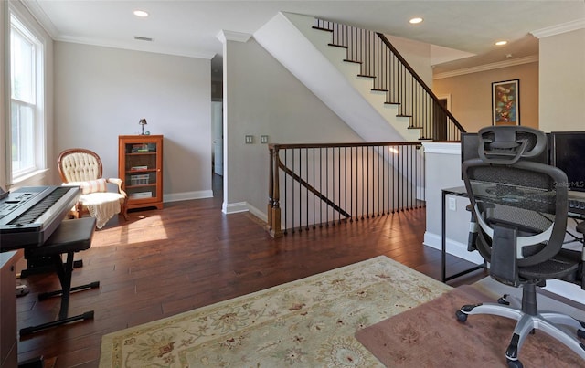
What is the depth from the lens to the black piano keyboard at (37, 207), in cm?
178.7
